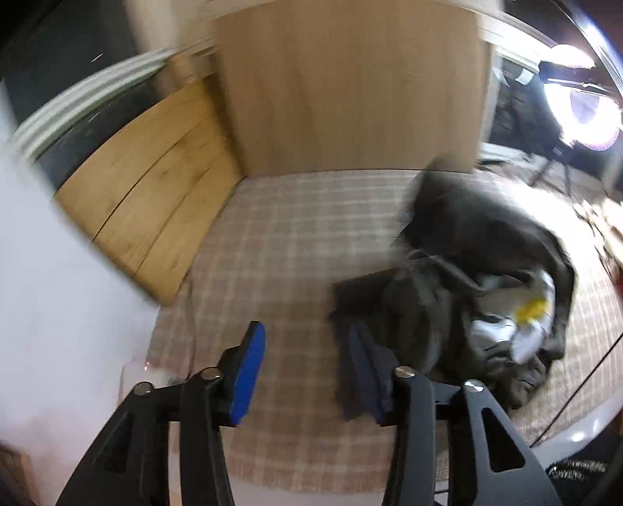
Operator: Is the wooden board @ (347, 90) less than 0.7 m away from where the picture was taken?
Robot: Yes.
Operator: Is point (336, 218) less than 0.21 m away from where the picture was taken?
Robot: No.
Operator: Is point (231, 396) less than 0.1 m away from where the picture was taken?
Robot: Yes.
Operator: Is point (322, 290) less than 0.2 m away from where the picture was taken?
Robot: No.
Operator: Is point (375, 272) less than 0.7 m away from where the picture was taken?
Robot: Yes.
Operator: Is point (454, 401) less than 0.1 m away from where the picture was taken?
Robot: Yes.
